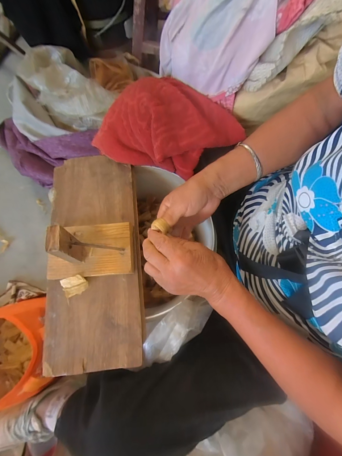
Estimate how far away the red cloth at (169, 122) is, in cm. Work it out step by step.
Endpoints: (130, 84), (235, 145)
Real span ≈ 22.7 cm
Span in pixels = √((235 − 130)² + (145 − 84)²) = 121 px
Focal length ≈ 210 px
Depth = focal length × real span ÷ span in pixels = 210 × 22.7 ÷ 121 = 39.4 cm
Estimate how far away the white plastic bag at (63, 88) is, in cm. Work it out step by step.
Endpoints: (9, 96), (117, 96)
Real span ≈ 32.9 cm
Span in pixels = 117 − 9 = 108 px
Depth = focal length × real span ÷ span in pixels = 210 × 32.9 ÷ 108 = 64.0 cm
